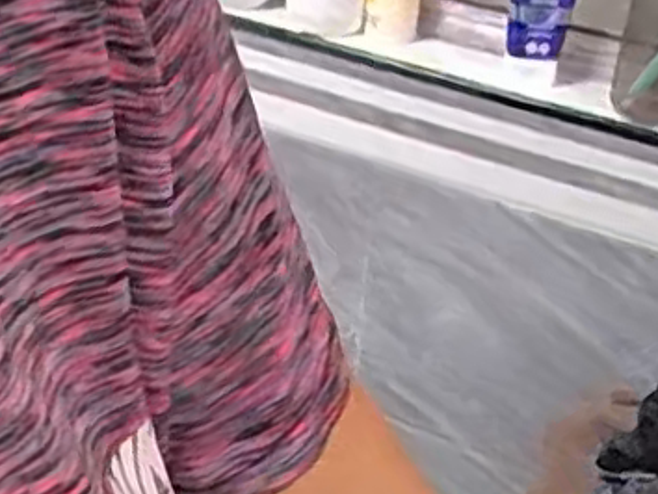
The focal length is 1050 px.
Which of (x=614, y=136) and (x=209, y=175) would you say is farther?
(x=614, y=136)

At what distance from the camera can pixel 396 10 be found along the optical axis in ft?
3.17

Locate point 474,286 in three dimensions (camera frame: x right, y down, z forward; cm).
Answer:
(14.4, 3.9, 103.1)

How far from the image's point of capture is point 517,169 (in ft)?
3.18

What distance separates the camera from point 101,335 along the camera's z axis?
28.6cm

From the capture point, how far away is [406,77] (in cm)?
100.7

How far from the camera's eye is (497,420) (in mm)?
1056

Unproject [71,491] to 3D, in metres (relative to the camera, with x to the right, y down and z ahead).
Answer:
(-0.063, 0.060, 0.258)

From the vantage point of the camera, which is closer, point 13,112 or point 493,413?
point 13,112

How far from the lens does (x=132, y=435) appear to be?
30.5cm

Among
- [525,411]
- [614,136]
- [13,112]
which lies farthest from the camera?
[525,411]

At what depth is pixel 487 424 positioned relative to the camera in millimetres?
1064

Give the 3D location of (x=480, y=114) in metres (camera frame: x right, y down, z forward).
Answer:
(0.141, -0.124, 0.975)

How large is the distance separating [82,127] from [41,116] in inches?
0.40

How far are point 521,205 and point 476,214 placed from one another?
47mm

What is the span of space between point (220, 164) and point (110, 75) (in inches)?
2.29

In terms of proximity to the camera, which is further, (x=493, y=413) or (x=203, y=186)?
(x=493, y=413)

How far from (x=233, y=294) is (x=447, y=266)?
2.394 ft

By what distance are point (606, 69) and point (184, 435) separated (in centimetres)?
66.8

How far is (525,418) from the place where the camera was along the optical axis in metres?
1.04

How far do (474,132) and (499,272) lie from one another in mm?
136

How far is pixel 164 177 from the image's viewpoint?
0.29m

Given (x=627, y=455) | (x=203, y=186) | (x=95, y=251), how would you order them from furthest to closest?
(x=627, y=455), (x=203, y=186), (x=95, y=251)
